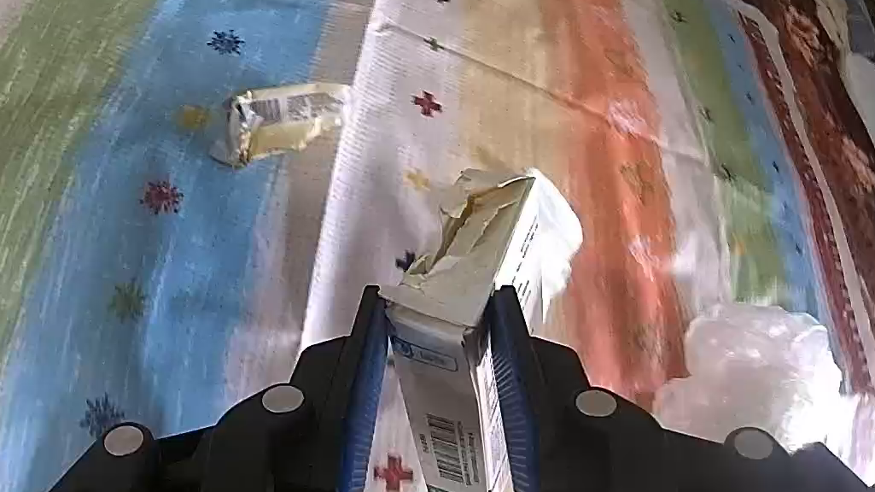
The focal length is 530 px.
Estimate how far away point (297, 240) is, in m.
0.274
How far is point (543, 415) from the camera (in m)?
0.071
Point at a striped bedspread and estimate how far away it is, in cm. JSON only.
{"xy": [46, 23], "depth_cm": 25.9}
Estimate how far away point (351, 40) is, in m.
0.355
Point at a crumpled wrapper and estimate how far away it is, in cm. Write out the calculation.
Pixel: (282, 120)
Edges: (224, 130), (342, 116)
Size in the image = sqrt((342 - 224)^2 + (130 - 116)^2) = 119 px
Physical size ≈ 6.6 cm
Depth = focal length * physical size / size in the image = 530 * 6.6 / 119 = 29.4 cm
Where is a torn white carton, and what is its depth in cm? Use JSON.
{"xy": [474, 287], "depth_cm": 12.0}
